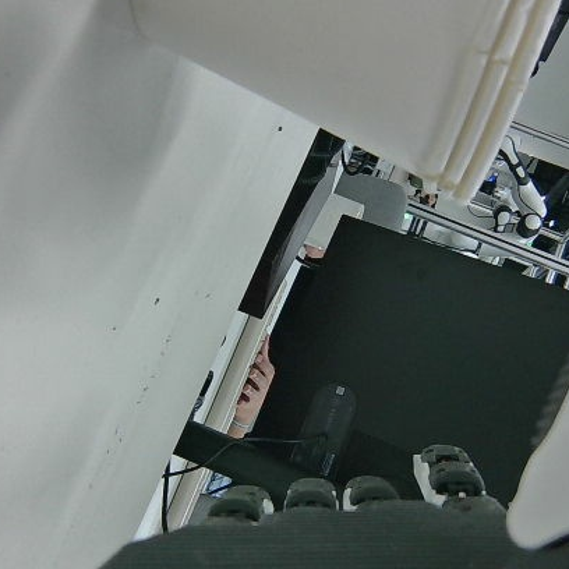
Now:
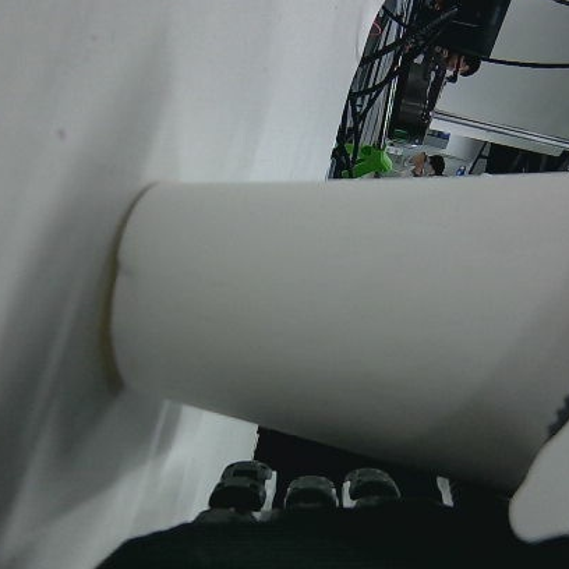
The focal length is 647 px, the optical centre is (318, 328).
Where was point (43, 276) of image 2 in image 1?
out of view
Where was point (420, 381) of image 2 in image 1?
out of view
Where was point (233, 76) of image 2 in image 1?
out of view
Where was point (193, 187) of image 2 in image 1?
out of view
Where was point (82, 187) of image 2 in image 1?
out of view
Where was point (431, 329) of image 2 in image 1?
out of view
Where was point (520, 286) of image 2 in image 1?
out of view
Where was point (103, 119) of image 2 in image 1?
out of view
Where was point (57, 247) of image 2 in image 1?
out of view
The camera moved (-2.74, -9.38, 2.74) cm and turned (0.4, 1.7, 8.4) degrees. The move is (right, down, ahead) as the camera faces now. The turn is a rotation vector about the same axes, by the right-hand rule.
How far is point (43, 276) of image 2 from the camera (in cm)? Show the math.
In image 1: out of view, so can't triangulate
Depth ≈ 11.4 cm
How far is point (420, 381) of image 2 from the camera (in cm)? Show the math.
In image 1: out of view, so can't triangulate
Depth ≈ 11.3 cm
